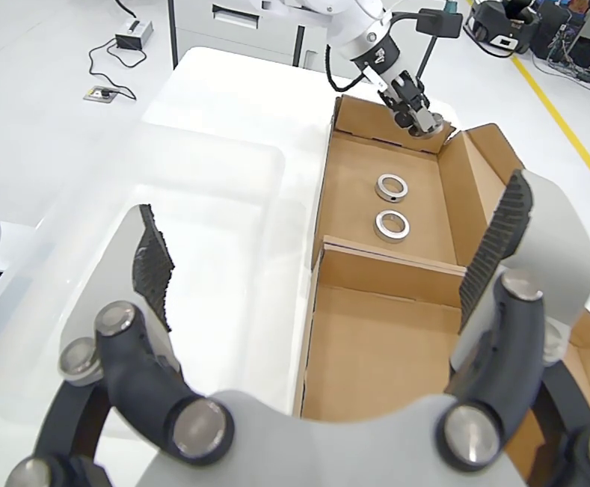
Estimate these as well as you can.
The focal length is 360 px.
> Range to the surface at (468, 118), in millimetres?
2193 mm
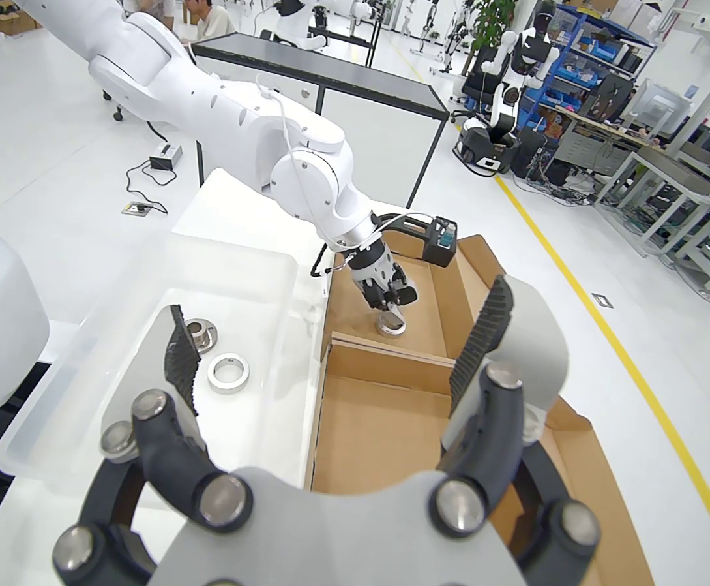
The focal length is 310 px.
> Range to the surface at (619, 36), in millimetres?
3964 mm
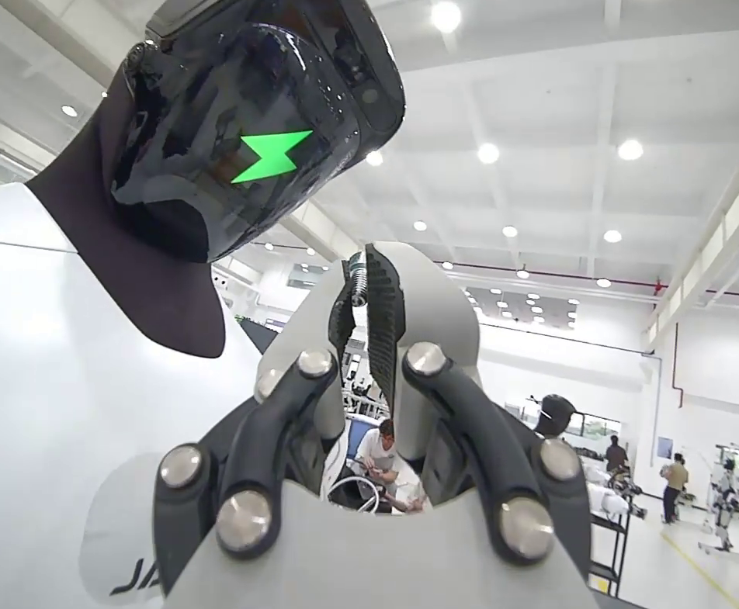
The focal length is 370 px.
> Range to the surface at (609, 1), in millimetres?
2822 mm
